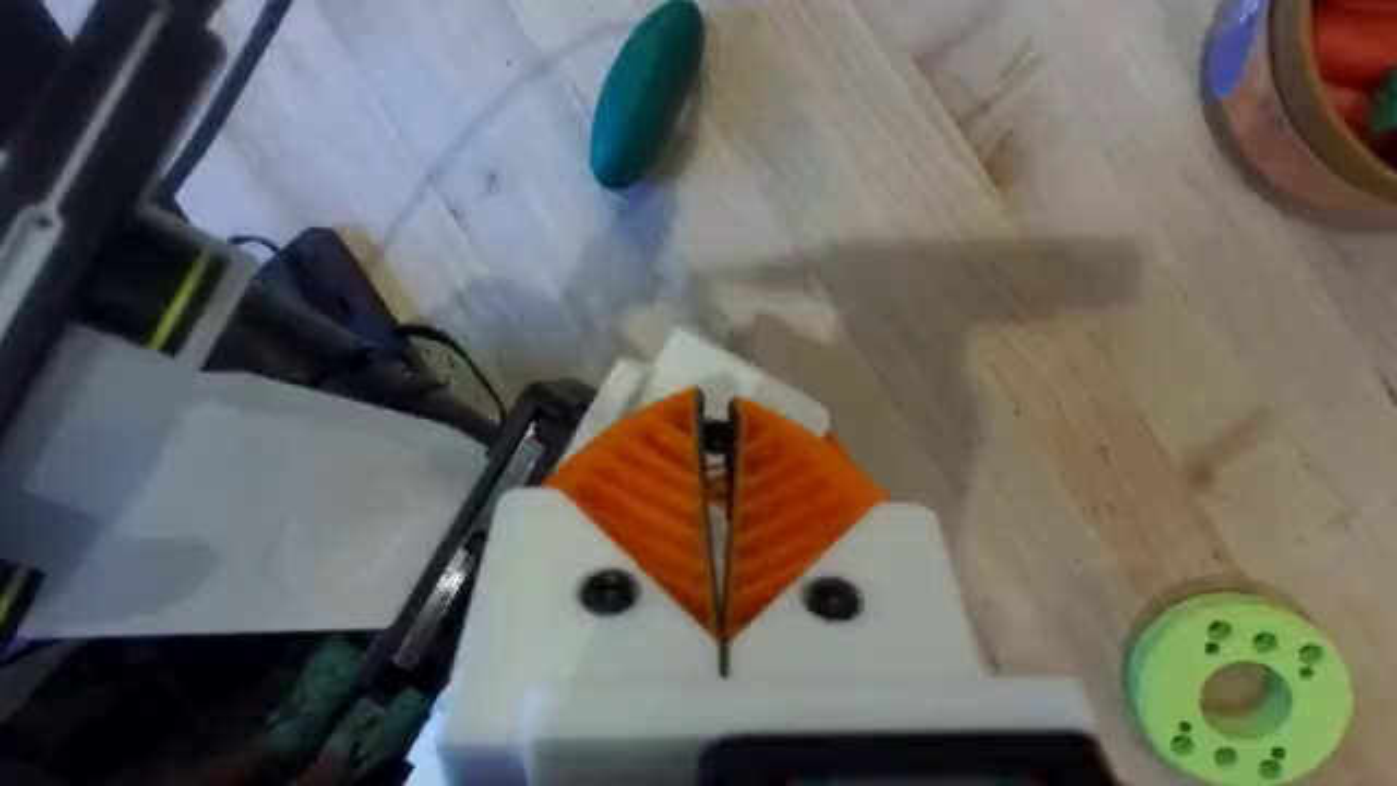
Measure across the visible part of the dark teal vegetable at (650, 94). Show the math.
True span: about 3.7 cm
Edges: (607, 76), (681, 107)
Apparent span = sqrt((681 - 607)^2 + (107 - 76)^2) = 80 px
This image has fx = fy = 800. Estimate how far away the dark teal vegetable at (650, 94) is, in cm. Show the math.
Distance from the camera = focal length * true span / apparent span = 800 * 3.7 / 80 = 37.0 cm
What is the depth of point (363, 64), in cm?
41.3
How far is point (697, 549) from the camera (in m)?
0.132
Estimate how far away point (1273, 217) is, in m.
0.351
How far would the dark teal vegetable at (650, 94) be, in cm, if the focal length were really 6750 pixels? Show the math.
Distance from the camera = focal length * true span / apparent span = 6750 * 3.7 / 80 = 312.2 cm
